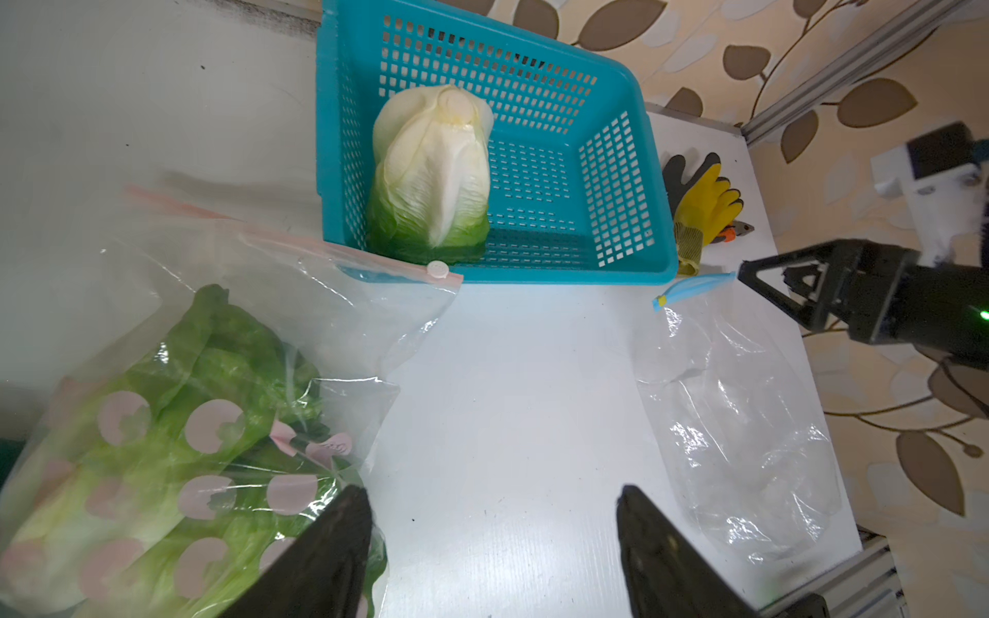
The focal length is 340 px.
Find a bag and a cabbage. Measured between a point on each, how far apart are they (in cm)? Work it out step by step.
Bag: at (204, 436), depth: about 18.6 cm
Cabbage: at (430, 189), depth: about 25.9 cm
Gap across the image: about 18.5 cm
Depth gap = 25.9 - 18.6 = 7.3 cm
Total distance = sqrt(gap across the image^2 + depth gap^2) = sqrt(18.5^2 + 7.3^2) = 19.9 cm
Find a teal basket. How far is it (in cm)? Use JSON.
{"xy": [578, 209], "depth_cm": 47.5}
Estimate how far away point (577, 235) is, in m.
0.464
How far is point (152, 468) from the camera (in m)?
0.180
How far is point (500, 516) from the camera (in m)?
0.346
